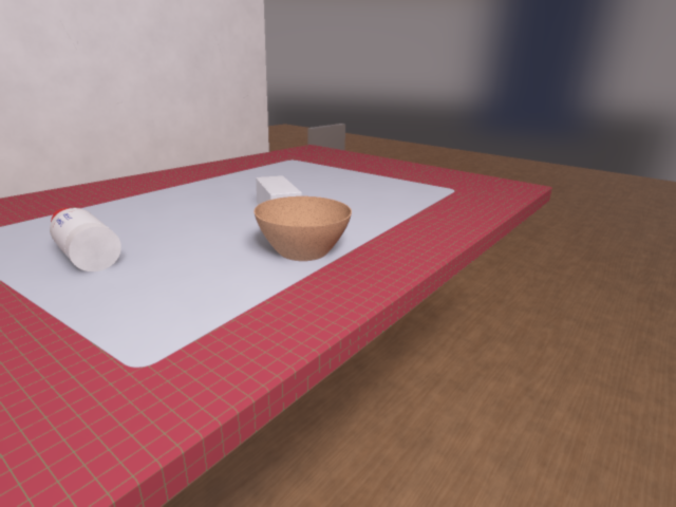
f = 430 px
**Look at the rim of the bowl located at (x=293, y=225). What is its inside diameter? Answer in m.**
roughly 0.10 meters

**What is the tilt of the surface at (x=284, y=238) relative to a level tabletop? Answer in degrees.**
roughly 66 deg

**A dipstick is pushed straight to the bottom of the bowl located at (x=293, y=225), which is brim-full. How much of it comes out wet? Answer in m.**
roughly 0.04 meters

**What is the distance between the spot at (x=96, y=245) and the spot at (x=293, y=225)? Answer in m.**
roughly 0.20 meters

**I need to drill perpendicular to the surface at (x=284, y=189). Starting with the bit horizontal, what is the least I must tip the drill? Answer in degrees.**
roughly 88 deg

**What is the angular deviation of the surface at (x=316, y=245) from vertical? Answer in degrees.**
roughly 29 deg

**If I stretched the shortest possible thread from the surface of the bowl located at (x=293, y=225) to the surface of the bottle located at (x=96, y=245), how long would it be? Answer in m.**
roughly 0.13 meters

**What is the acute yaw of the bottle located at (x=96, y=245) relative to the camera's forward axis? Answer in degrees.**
roughly 44 deg

